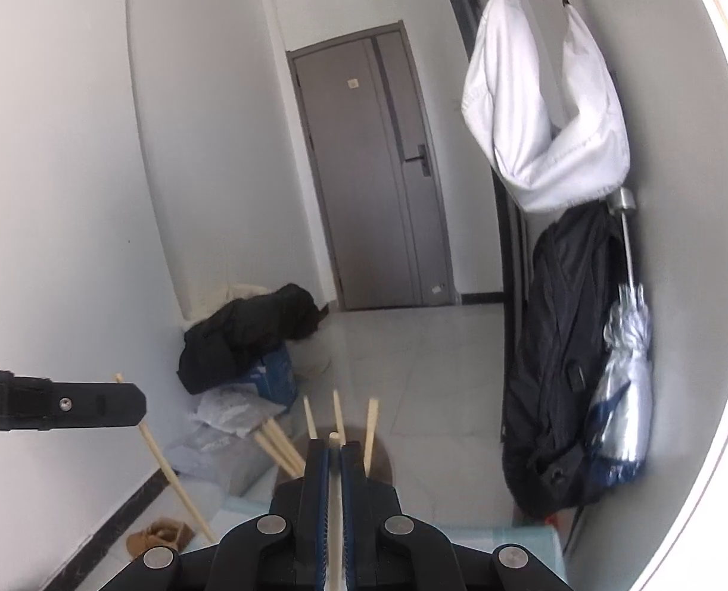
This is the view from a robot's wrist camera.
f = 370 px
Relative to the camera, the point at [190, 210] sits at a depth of 1.4 m.
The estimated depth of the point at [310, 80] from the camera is 2.2 m.
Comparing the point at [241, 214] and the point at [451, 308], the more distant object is the point at [451, 308].
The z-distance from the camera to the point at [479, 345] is 1.8 m.
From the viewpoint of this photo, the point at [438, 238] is 2.4 m away.
